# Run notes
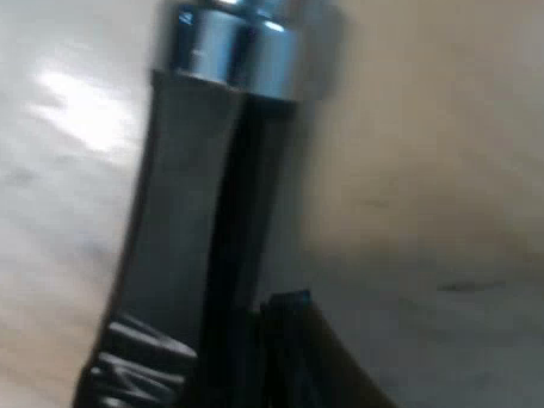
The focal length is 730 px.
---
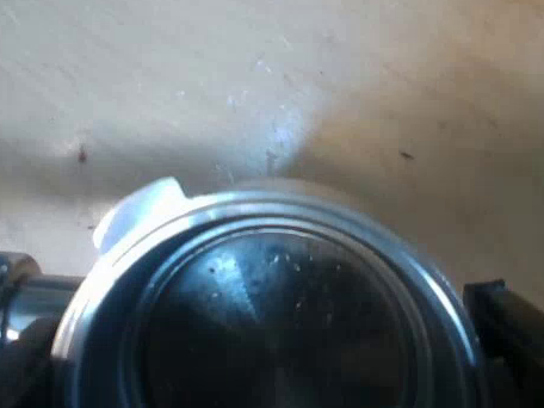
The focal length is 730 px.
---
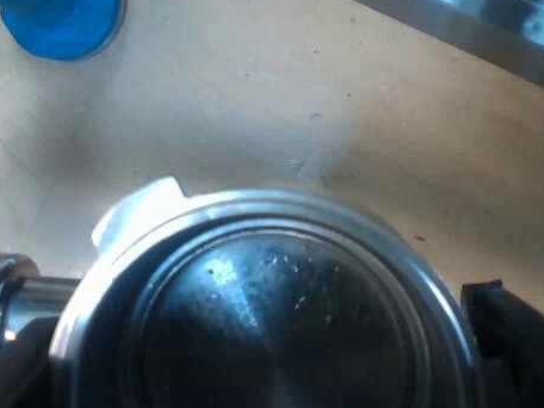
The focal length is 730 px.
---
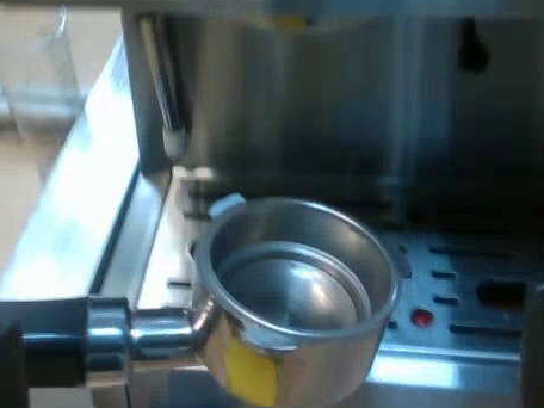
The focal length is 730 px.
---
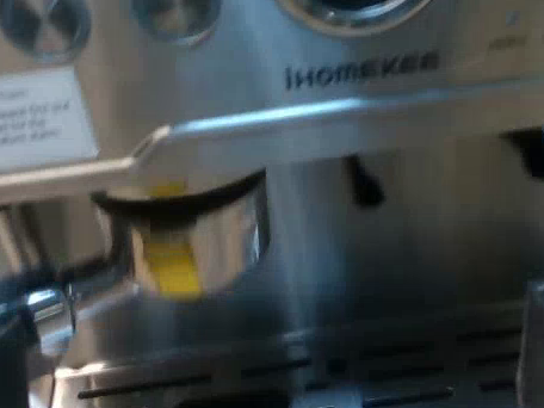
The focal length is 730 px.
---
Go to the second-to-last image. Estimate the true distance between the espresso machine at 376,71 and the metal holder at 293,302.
~6.8 in
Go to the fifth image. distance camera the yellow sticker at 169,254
~9.4 in
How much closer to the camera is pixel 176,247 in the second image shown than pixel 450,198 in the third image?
7.0 in
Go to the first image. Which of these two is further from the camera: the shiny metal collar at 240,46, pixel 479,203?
Pixel 479,203
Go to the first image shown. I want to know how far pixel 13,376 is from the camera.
~5.9 in
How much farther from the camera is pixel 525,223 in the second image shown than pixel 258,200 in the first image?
3.9 in
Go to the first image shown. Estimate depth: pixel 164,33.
~4.3 in
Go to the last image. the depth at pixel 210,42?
~7.0 in
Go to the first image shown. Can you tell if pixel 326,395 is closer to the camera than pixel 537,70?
Yes
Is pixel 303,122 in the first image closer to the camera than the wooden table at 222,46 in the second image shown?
Yes
